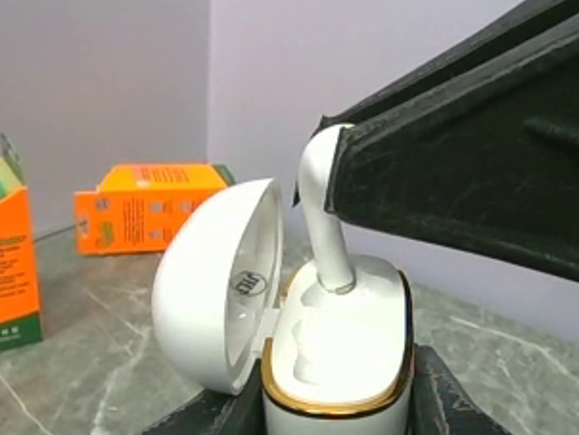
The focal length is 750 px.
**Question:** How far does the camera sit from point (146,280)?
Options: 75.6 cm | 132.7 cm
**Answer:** 75.6 cm

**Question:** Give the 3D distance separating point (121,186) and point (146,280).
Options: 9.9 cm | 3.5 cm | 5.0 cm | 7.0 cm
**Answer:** 9.9 cm

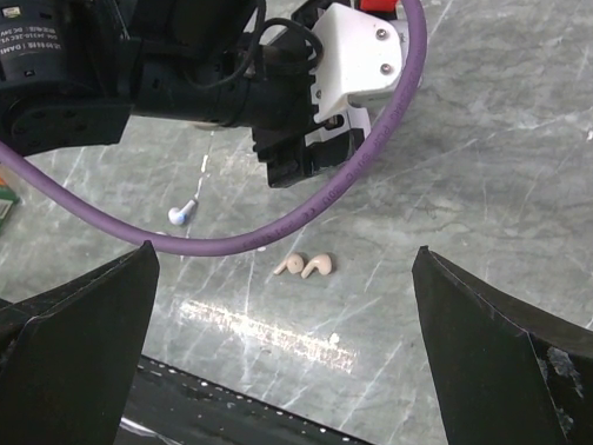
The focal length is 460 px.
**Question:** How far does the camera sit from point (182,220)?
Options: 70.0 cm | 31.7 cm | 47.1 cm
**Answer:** 47.1 cm

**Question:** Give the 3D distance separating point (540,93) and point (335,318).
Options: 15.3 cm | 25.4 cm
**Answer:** 25.4 cm

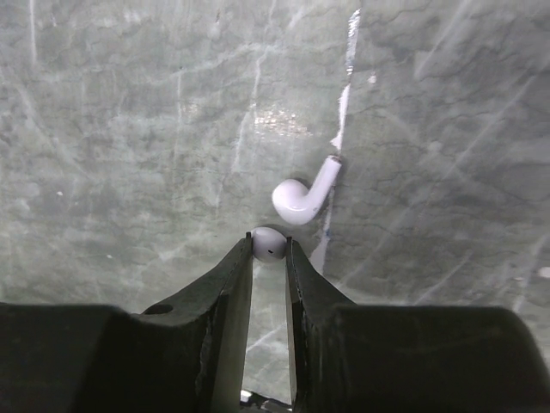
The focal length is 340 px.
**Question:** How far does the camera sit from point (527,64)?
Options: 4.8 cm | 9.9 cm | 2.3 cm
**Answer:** 9.9 cm

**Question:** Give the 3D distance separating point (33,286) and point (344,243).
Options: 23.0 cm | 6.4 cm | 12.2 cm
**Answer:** 23.0 cm

